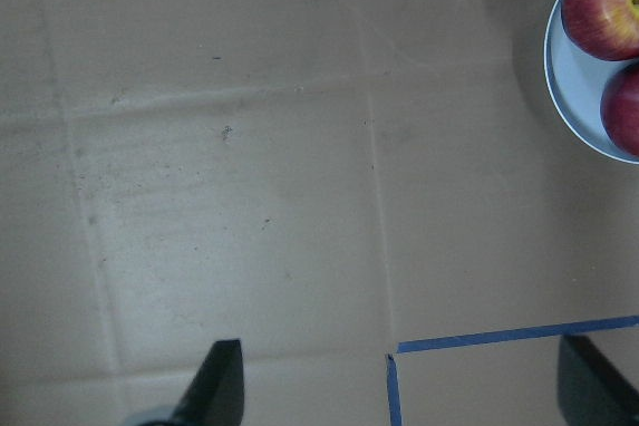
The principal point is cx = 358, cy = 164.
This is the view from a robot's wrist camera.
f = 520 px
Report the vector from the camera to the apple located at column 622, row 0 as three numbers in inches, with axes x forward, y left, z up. (13.8, -7.1, 4.4)
